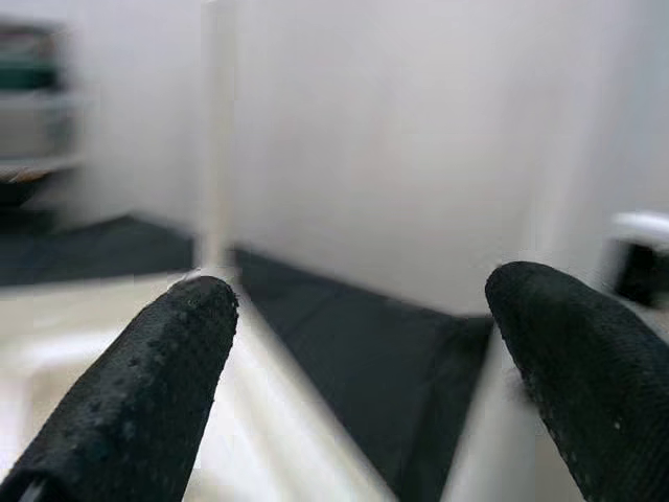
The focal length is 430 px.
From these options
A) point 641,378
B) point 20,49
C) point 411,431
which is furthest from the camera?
point 20,49

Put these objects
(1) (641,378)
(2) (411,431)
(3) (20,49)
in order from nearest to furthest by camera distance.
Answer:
(1) (641,378)
(2) (411,431)
(3) (20,49)

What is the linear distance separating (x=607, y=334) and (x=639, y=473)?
1.9 centimetres

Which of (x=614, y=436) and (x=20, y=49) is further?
(x=20, y=49)

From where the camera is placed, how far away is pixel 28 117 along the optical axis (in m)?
0.805

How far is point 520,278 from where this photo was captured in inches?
3.64

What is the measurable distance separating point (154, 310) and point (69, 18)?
96.3 centimetres

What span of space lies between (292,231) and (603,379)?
731 mm

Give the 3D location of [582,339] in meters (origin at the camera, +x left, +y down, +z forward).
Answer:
(-0.041, 0.015, 0.071)

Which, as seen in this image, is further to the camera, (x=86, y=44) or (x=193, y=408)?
(x=86, y=44)

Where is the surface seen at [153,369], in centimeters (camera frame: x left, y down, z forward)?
(2.7, 1.8, 6.3)

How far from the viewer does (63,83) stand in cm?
83.3

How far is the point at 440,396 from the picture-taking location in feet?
1.489

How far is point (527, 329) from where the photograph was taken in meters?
0.085

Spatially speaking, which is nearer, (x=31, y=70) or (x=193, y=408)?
(x=193, y=408)

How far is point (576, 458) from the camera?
0.232 feet

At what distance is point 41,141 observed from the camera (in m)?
0.831

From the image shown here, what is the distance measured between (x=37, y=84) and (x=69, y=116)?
0.246ft

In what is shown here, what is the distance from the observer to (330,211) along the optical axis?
753 millimetres

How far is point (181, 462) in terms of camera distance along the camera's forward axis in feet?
0.227

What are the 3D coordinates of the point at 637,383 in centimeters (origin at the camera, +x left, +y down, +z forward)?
(-4.4, 1.9, 6.2)
